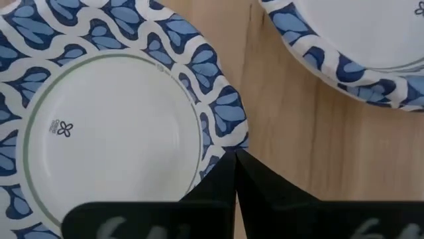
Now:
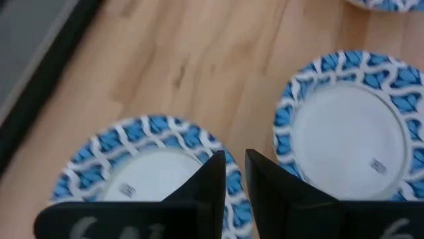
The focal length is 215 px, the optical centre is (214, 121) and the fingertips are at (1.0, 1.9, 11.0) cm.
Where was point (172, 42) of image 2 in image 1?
out of view
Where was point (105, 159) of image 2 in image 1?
[3, 83]
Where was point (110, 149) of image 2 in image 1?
[5, 67]
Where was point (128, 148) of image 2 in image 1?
[37, 61]
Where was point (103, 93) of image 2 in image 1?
out of view
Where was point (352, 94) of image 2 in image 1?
out of view
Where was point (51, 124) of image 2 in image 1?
out of view
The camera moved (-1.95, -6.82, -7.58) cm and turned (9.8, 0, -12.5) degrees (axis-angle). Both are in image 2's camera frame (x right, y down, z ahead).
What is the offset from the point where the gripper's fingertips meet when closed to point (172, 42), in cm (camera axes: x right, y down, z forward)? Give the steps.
Match in image 1: out of view, so can't triangulate
Depth ≈ 28.2 cm
Right of the camera = (x − centre x) × depth / focal length = (172 − 214) × 28.2 / 215 = -5.5 cm
Down from the camera = (y − centre y) × depth / focal length = (42 − 121) × 28.2 / 215 = -10.4 cm
Offset = (right, down, depth) − fingertips = (-5.5, -10.4, 28.2) − (1.0, 1.9, 11.0) = (-6.5, -12.3, 17.2) cm
Would closing now pinch that exact spot? no
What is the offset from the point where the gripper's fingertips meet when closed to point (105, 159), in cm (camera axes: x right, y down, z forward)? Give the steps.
Match in image 1: (3, 83)
Lens distortion: small
With the camera's turn undone = (3, 83) rotated by (-9.8, 0, 12.5) degrees = (19, 77)
Parallax in x = 19 − 105 = -86 px
Pixels from centre = 19 − 214 = -195 px
Depth = (focal length × move right − pixels from centre × move ahead) / parallax = (215 × (-1.95) − (-195) × (-7.58)) / (-86) = (-419.25 − 1478.1) / (-86) = -1897.35 / (-86) = 22.1 cm
Right of the camera = (x − centre x) × depth / focal length = (105 − 214) × 22.1 / 215 = -11.2 cm
Down from the camera = (y − centre y) × depth / focal length = (159 − 121) × 22.1 / 215 = 3.9 cm
Offset = (right, down, depth) − fingertips = (-11.2, 3.9, 22.1) − (1.0, 1.9, 11.0) = (-12.2, 2.0, 11.1) cm
Would closing now pinch that exact spot? no
